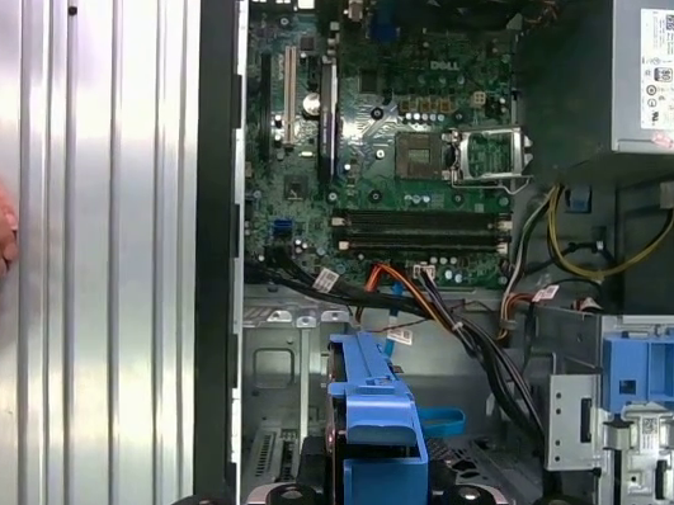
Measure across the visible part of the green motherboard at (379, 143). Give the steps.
Real size ≈ 19.8 cm
Endpoints: (375, 260), (383, 43)
Apparent size = √((383 - 375)² + (260 - 43)²) = 217 px
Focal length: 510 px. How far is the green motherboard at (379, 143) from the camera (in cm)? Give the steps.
Depth = focal length · real size / apparent size = 510 · 19.8 / 217 = 46.5 cm
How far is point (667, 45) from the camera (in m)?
0.324
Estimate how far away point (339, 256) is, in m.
0.449
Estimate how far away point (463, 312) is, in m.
0.469
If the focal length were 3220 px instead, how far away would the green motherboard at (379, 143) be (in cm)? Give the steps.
Depth = focal length · real size / apparent size = 3220 · 19.8 / 217 = 293.8 cm
